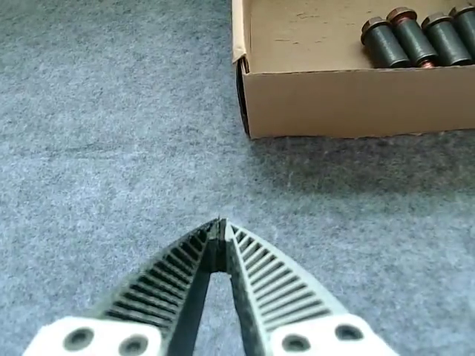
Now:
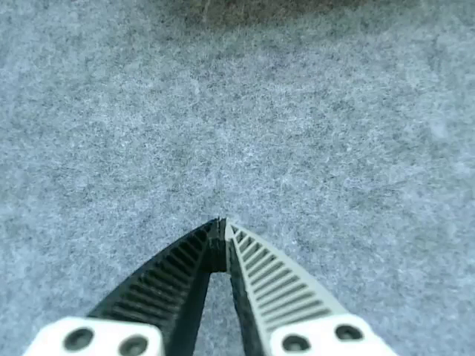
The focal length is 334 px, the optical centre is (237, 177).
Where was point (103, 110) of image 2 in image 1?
hidden
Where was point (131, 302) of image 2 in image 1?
on the gripper
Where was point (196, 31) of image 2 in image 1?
[279, 191]
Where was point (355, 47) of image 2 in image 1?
[403, 224]
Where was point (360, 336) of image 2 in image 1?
on the gripper
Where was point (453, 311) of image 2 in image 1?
out of view
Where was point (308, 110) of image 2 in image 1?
[364, 267]
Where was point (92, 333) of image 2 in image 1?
on the gripper
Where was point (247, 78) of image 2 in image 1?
[315, 232]
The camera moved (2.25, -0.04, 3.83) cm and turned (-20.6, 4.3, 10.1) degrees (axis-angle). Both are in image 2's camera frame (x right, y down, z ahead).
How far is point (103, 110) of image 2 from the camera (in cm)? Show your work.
In image 1: hidden, so can't triangulate
Depth by eye ≈ 14.3 cm
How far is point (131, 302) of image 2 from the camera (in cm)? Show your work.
In image 1: it moves with the camera, so can't triangulate
Depth by eye ≈ 8.6 cm
